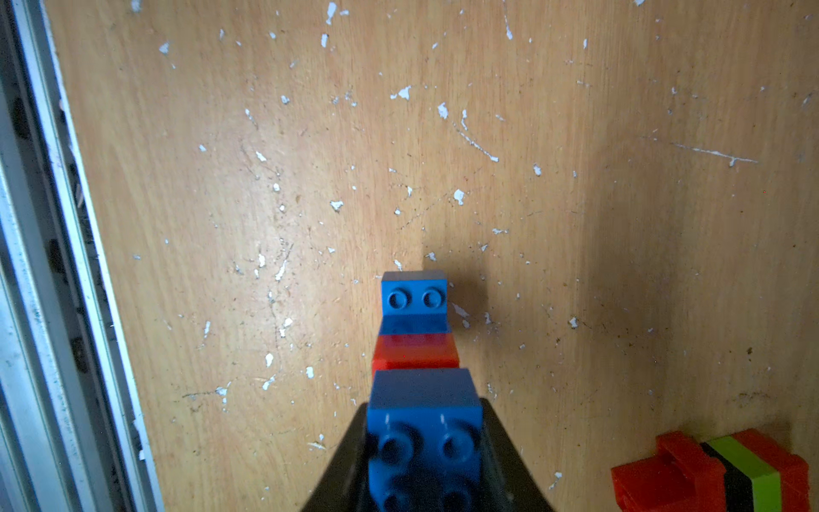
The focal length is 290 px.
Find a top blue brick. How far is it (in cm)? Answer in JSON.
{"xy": [413, 292], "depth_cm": 13.2}
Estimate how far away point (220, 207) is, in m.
0.182
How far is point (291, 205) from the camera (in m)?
0.183
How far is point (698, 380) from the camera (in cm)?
21.3
